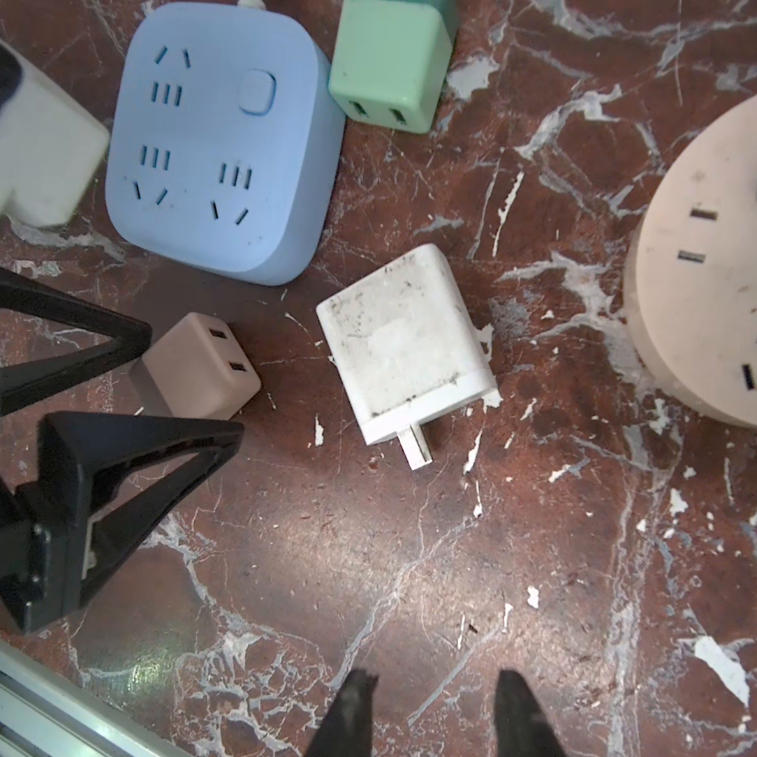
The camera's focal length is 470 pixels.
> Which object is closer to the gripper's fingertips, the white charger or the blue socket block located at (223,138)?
the white charger
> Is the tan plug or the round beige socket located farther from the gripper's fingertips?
the tan plug
